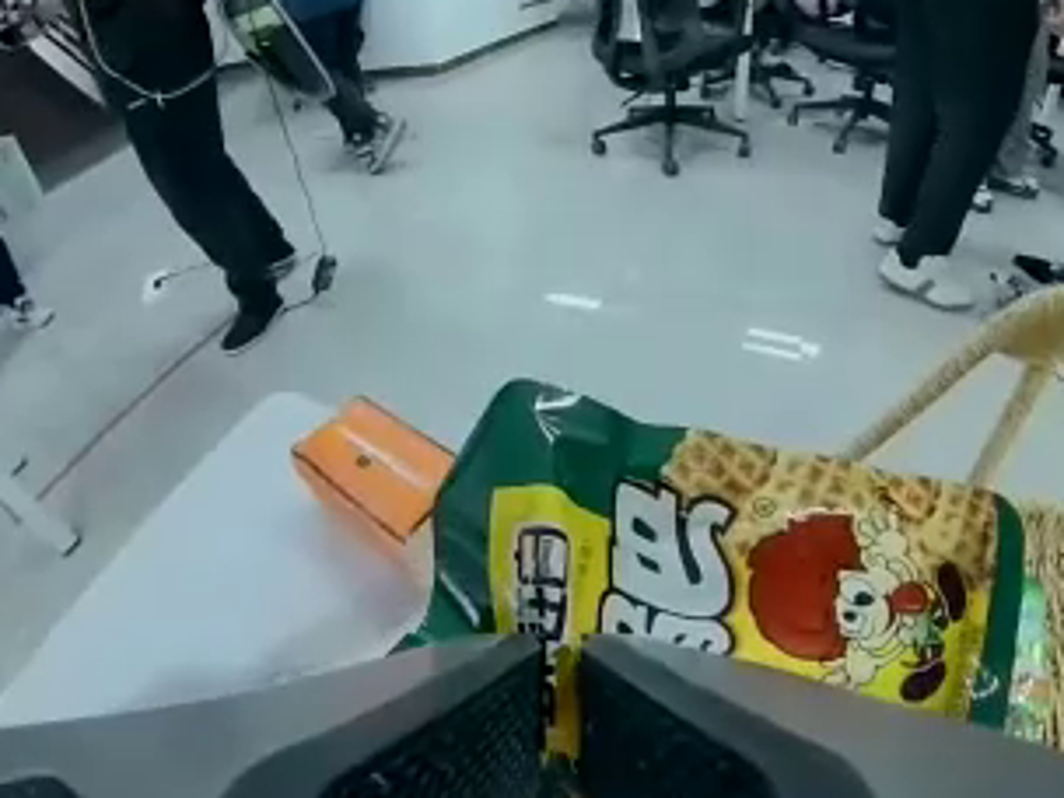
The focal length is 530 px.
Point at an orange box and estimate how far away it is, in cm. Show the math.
Position in the image: (369, 467)
Endpoints: (340, 514), (401, 420)
Apparent size = √((401 − 340)² + (514 − 420)²) = 112 px
Physical size ≈ 8.7 cm
Depth = focal length × physical size / apparent size = 530 × 8.7 / 112 = 41.2 cm
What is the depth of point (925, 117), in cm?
118.4
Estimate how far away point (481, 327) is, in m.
1.362
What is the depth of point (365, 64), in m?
3.882
